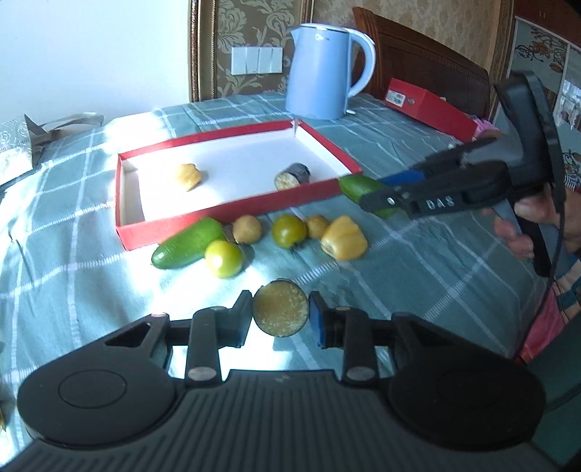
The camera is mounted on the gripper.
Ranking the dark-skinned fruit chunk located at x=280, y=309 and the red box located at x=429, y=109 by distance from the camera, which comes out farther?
red box
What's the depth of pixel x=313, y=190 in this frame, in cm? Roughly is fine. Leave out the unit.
33
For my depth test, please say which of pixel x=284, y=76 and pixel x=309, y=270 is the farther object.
pixel x=284, y=76
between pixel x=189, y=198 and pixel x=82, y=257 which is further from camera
pixel x=189, y=198
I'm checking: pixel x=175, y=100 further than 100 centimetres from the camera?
No
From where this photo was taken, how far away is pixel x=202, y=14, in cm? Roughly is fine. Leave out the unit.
53
